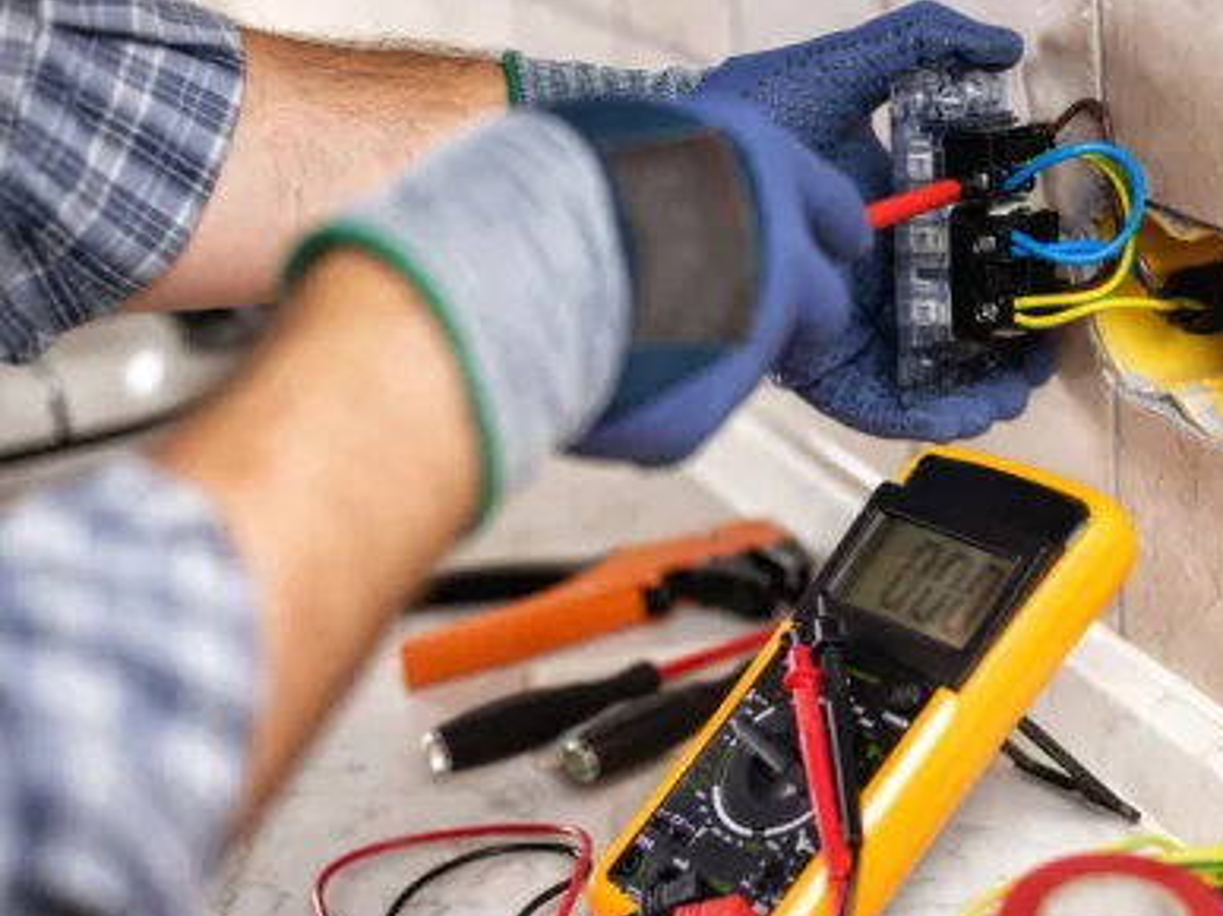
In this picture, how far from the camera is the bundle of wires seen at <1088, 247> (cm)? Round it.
89
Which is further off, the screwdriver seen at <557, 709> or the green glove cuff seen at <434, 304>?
screwdriver
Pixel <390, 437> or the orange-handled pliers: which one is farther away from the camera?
orange-handled pliers
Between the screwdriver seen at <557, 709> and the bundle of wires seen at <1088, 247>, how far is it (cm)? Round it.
26
